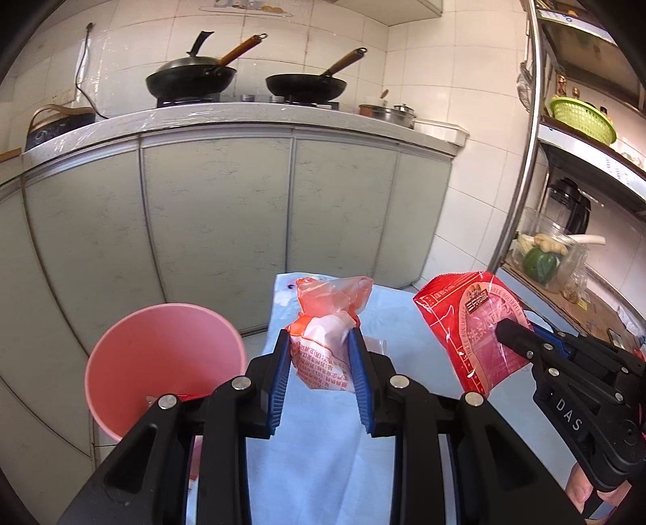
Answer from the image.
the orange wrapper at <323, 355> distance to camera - 11 cm.
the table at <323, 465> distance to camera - 18 cm.
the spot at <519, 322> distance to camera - 13 cm.
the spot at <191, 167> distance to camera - 49 cm.
